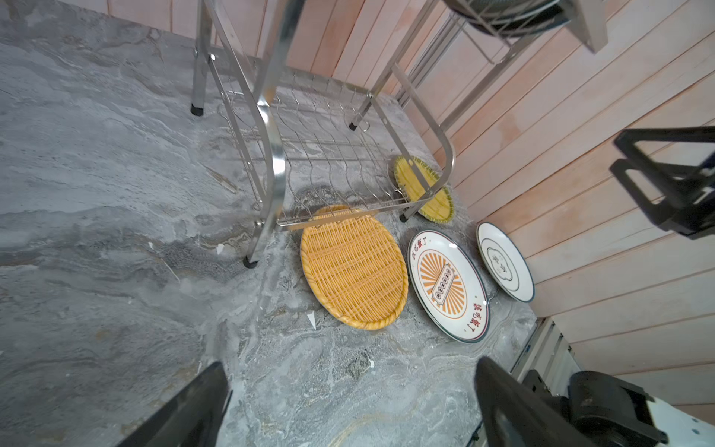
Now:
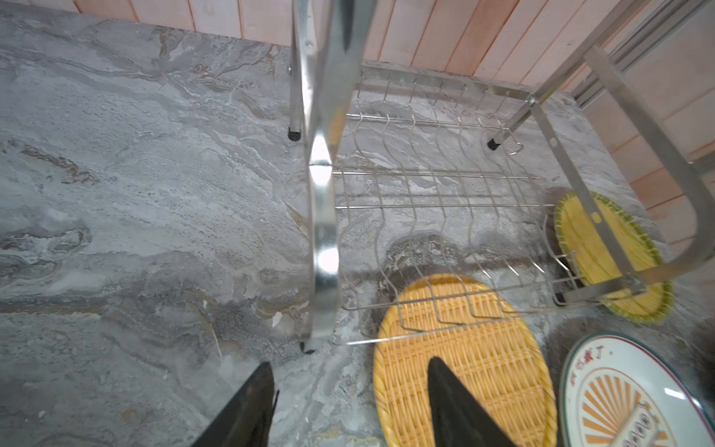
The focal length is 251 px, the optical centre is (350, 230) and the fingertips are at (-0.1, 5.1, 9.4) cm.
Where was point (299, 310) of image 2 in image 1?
[237, 241]
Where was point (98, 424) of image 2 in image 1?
[73, 347]
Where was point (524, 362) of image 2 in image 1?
[388, 249]
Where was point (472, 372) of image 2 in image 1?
[361, 261]
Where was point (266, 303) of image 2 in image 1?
[208, 239]
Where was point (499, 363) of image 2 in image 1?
[375, 253]
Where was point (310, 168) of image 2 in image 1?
[258, 110]
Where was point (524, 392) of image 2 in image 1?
[390, 265]
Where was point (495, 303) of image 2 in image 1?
[369, 220]
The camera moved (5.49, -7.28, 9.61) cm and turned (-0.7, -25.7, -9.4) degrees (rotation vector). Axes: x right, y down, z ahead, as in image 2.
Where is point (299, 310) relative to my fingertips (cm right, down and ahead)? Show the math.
In image 1: (237, 241)
Lens distortion: small
With the camera's turn undone = (237, 241) rotated by (0.7, 25.7, 9.4) degrees = (356, 229)
Shift in y = 229 - 310 = -81 px
Pixels from centre = 229 - 230 = -1 px
Depth = (focal length * move down - pixels from centre * move ahead) / shift = (251 * (-7.28) - (-1) * 9.61) / (-81) = (-1827.28 - (-9.61)) / (-81) = -1817.67 / (-81) = 22.4 cm
Right of the camera: about -4.5 cm
Down from the camera: about 6.7 cm
From the fingertips = (right, down, depth) - fingertips = (-4.5, 6.7, 22.4) - (-0.1, 5.1, 9.4) = (-4.4, 1.6, 13.0) cm
Is that point where the fingertips would close? no
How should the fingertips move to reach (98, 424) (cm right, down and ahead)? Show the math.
In image 1: (73, 347)
Lens distortion: small
With the camera's turn undone = (73, 347) rotated by (0.7, 25.7, 9.4) degrees = (239, 285)
Shift in x = 239 - 98 = 141 px
Pixels from centre = 239 - 350 = -111 px
Depth = (focal length * move right - pixels from centre * move ahead) / shift = (251 * 5.49 - (-111) * 9.61) / 141 = (1377.99 - (-1066.71)) / 141 = 2444.7 / 141 = 17.3 cm
Right of the camera: about -17.5 cm
Down from the camera: about 12.6 cm
From the fingertips = (right, down, depth) - fingertips = (-17.5, 12.6, 17.3) - (-0.1, 5.1, 9.4) = (-17.4, 7.5, 7.9) cm
Is that point where the fingertips would close? no
